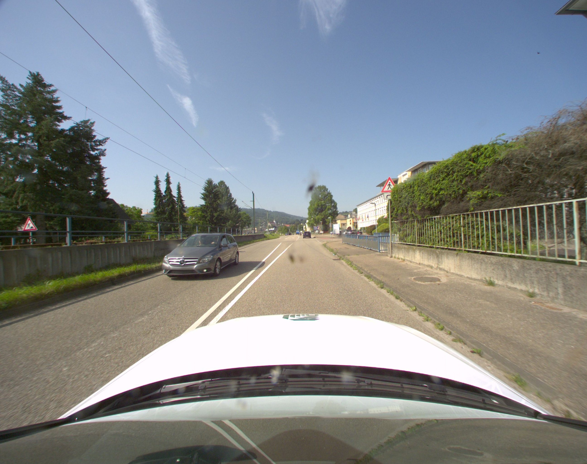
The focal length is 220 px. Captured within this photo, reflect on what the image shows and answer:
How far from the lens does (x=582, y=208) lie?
3.50 meters

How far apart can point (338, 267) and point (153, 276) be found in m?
7.45

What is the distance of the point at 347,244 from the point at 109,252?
60.7 feet

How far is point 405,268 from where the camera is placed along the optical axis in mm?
7870

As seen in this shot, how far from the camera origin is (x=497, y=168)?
4.88 metres

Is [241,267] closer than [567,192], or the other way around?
[567,192]

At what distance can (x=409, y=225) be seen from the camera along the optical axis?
30.4ft

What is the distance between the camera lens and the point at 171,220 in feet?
154

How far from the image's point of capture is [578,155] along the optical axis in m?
3.57

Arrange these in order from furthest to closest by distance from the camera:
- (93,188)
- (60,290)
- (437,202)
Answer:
(93,188)
(437,202)
(60,290)

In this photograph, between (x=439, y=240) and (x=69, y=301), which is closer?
(x=69, y=301)

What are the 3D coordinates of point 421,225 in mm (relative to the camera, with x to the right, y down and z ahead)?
(4682, -183, 8275)

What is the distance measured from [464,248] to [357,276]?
10.3ft

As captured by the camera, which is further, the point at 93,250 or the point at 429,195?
the point at 93,250

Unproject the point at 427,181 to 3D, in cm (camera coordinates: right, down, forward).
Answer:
(422, -159, 716)

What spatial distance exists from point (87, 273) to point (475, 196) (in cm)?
1192

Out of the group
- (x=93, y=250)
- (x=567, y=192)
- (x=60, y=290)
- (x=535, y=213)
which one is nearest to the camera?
(x=567, y=192)

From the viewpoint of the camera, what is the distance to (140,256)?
1019cm

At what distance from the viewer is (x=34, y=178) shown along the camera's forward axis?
2052 centimetres

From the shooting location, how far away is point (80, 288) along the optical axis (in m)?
5.73

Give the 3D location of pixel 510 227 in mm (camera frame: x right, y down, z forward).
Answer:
(4620, -76, 4759)

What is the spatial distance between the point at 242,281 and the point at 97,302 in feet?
11.5

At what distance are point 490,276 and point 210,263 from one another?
8.24 meters
